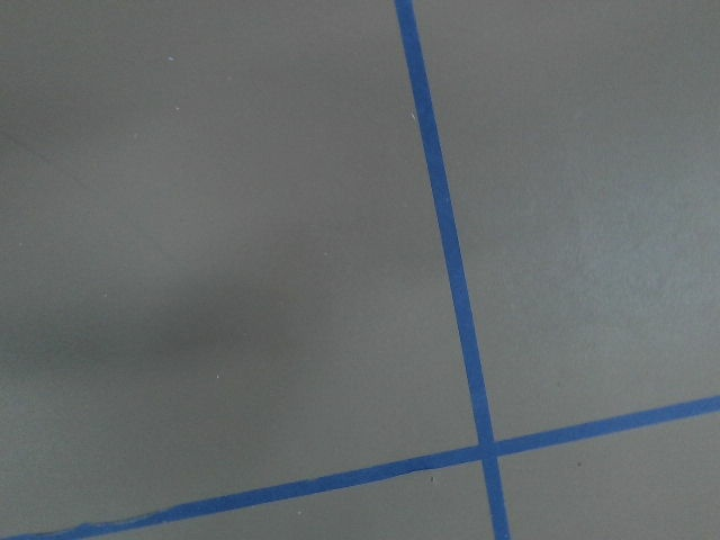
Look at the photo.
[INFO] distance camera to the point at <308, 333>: 0.332 metres.
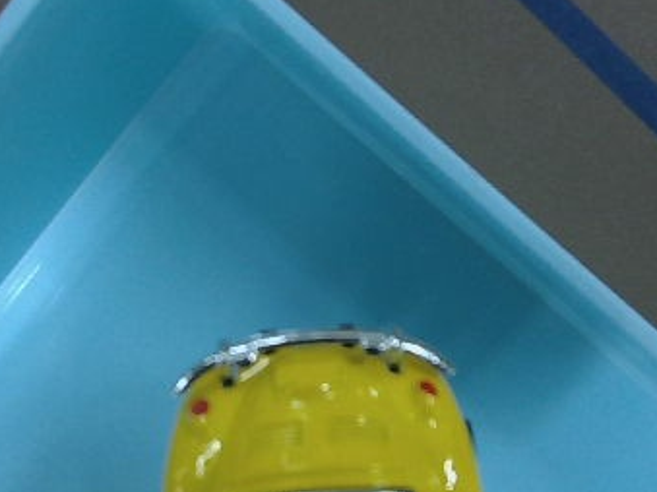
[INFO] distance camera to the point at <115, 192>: 0.282 metres.
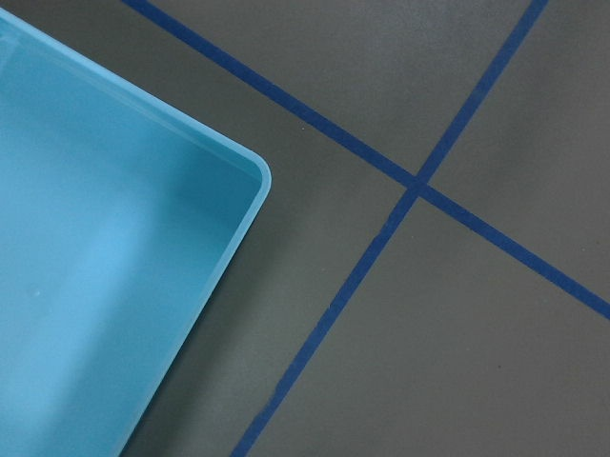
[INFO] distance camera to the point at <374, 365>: 0.328 metres.
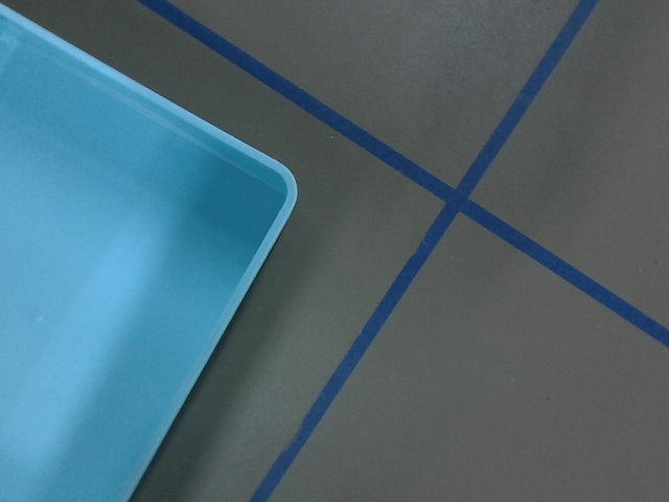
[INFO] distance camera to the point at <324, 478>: 0.329 metres.
